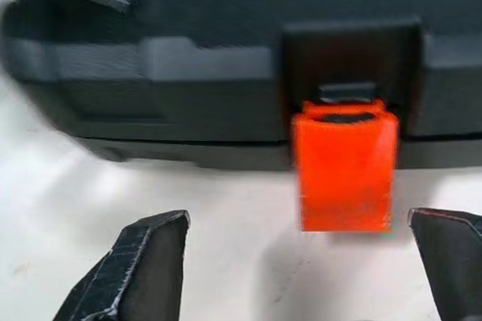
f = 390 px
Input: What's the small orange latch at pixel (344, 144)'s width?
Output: 1.1 inches.
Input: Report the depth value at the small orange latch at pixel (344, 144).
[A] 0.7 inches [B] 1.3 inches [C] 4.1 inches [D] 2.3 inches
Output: C
